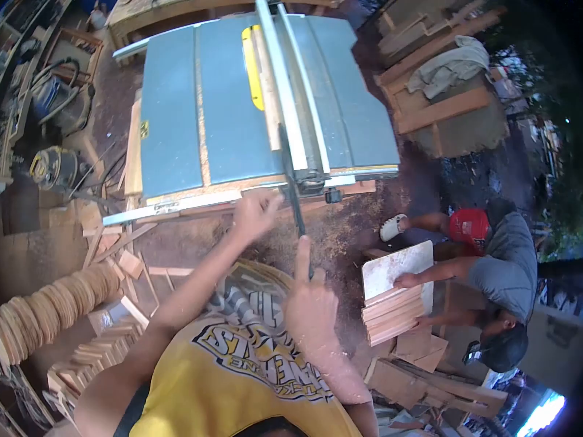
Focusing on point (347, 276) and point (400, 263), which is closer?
point (400, 263)

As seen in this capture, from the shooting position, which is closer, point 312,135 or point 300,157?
point 300,157

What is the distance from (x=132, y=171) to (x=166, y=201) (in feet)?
1.252

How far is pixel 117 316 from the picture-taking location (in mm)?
1011

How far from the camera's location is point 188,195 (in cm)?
48.3

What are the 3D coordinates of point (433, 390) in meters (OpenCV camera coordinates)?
(1.101, 1.221, 1.029)

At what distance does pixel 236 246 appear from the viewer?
1.336ft

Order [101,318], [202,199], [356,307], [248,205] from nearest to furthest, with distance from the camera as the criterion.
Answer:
[248,205], [202,199], [101,318], [356,307]

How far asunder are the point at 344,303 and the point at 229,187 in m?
1.331

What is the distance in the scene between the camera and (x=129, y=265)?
45.50 inches

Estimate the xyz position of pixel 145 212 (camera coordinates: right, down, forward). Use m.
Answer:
(-0.352, -0.019, 0.461)

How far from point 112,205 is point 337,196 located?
4.741 feet

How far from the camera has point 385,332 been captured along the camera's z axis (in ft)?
3.303

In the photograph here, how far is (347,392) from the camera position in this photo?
0.293 m

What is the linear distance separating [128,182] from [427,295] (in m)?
1.594

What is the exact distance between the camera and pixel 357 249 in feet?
4.868

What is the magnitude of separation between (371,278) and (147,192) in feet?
3.367

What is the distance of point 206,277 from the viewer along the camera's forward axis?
38.0cm

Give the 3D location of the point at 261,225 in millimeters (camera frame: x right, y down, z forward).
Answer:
(-56, 13, 421)

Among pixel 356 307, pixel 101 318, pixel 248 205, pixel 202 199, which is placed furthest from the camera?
pixel 356 307

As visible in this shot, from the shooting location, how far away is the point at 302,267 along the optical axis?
12.19 inches

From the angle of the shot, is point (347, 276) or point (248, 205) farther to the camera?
point (347, 276)

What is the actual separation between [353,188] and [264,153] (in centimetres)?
48.4
